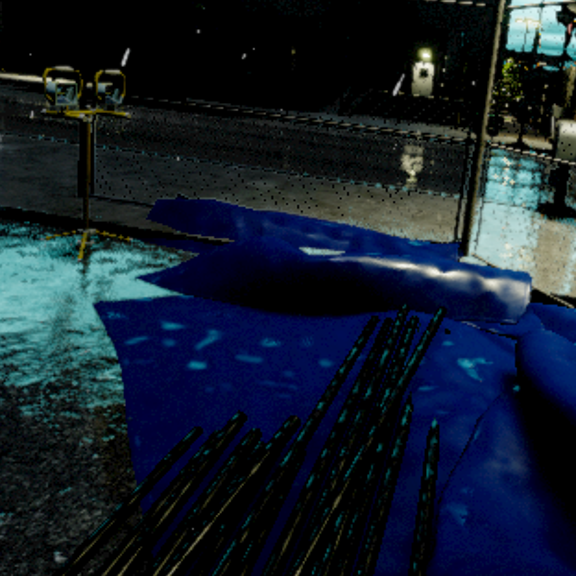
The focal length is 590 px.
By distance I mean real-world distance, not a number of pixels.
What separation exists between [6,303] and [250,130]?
1748cm

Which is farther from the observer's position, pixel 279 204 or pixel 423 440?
pixel 279 204

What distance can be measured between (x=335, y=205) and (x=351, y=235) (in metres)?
2.30

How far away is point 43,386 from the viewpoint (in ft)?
14.0

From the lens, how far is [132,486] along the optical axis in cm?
338

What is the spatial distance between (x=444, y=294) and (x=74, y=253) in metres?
3.93

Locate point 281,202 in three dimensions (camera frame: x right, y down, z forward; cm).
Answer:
(-4, -137, 930)

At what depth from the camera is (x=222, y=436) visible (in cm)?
342

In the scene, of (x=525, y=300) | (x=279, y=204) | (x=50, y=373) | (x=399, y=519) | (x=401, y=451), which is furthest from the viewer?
(x=279, y=204)

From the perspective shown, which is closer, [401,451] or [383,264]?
[401,451]

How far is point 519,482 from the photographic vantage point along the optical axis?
3099 mm

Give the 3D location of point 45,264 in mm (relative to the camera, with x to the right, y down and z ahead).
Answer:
(-2291, -290, 6439)

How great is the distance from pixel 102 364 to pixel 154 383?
554mm

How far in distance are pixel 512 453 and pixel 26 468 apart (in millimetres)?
2542

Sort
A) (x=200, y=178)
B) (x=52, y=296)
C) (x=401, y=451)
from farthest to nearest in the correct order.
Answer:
(x=200, y=178), (x=52, y=296), (x=401, y=451)

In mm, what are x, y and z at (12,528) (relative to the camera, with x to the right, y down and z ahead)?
(-1165, 1029, 3122)

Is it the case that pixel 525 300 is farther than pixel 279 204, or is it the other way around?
pixel 279 204

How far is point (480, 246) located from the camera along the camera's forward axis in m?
7.60

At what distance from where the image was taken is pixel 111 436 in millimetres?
3773

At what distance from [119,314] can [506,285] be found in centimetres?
338

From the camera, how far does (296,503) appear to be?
3012 millimetres

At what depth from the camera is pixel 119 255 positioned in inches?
269

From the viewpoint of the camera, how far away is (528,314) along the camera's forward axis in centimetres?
534
